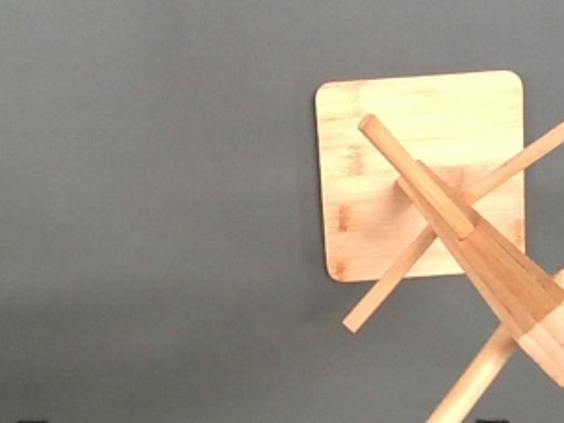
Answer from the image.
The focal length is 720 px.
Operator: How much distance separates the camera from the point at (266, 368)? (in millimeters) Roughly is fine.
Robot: 612
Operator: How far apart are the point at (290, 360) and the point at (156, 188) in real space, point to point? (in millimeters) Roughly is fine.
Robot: 183
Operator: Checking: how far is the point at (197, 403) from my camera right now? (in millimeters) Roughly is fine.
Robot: 620
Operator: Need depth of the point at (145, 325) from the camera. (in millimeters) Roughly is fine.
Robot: 607
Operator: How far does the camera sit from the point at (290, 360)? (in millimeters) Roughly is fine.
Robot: 610
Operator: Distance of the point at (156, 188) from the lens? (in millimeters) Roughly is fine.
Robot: 583
